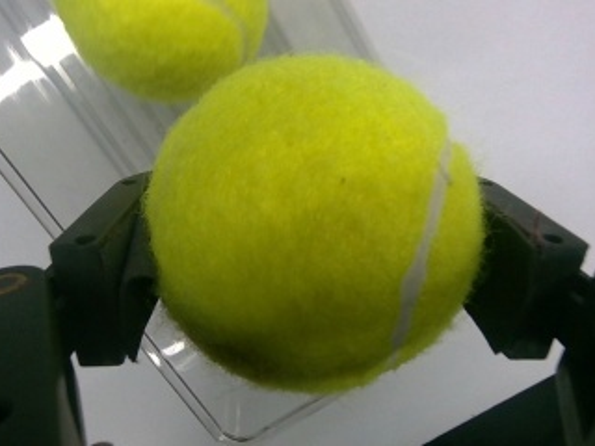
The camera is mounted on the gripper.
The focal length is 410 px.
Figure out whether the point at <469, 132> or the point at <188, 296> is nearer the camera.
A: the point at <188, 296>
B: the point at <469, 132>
A
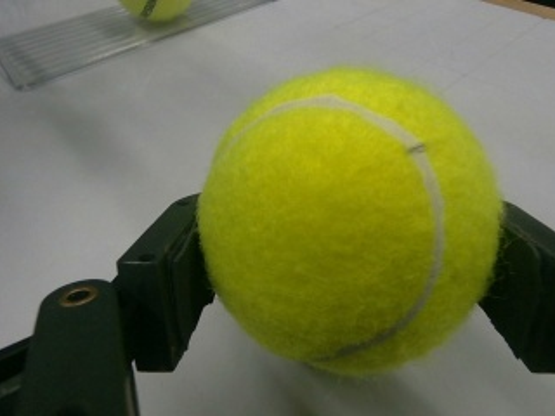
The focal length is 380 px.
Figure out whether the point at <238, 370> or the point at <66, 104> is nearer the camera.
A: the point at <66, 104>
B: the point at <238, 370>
B
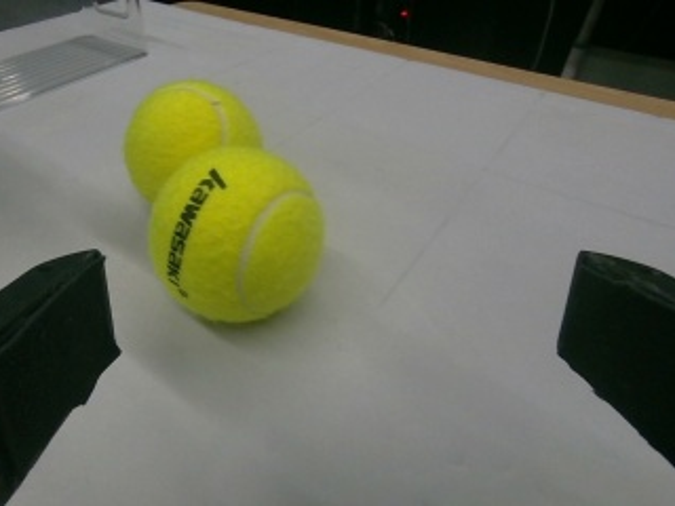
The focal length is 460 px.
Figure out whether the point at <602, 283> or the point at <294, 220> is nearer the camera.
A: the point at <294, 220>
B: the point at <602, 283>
B
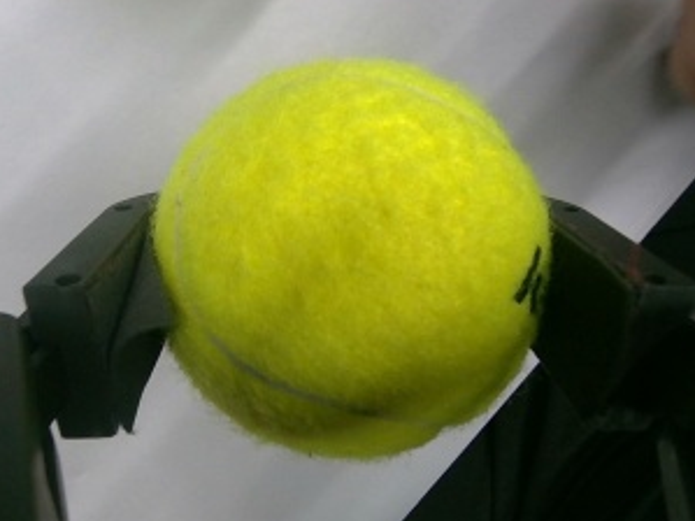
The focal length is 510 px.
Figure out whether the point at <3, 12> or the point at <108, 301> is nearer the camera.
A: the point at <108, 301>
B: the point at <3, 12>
A
